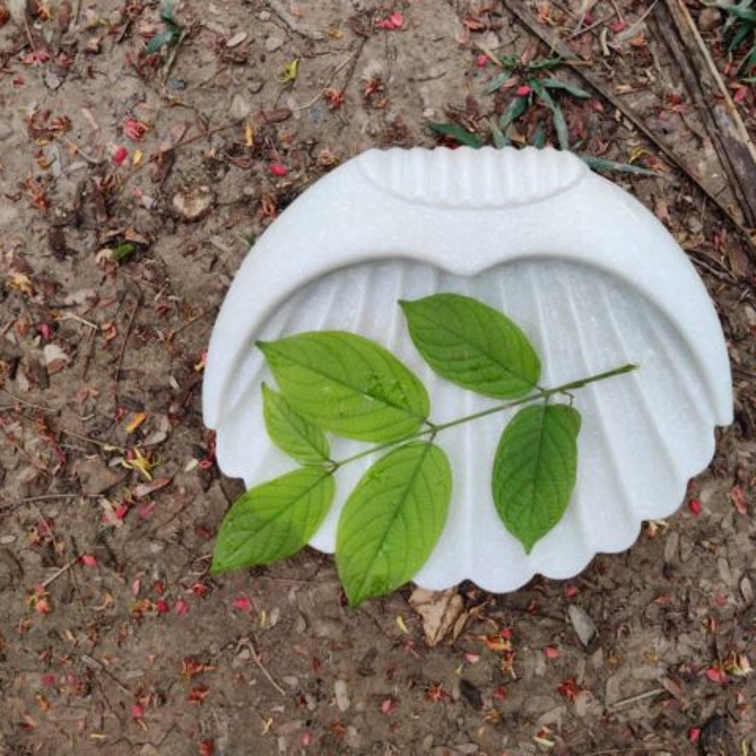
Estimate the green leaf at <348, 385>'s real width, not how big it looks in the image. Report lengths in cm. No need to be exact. 5 centimeters.
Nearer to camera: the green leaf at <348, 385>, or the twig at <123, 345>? The green leaf.
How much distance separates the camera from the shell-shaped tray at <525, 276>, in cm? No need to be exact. 75 centimeters.
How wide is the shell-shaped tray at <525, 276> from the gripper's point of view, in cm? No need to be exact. 27 centimeters.
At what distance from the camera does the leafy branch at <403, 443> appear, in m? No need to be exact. 0.76 meters.
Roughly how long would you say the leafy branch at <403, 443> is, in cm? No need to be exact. 24 centimeters.
